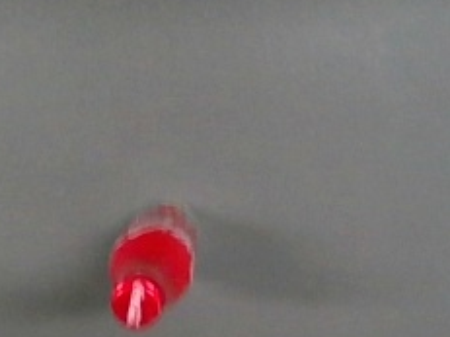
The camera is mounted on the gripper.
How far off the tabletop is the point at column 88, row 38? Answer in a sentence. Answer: Its height is 0 mm.
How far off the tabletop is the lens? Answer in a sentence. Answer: The camera is at 556 mm.
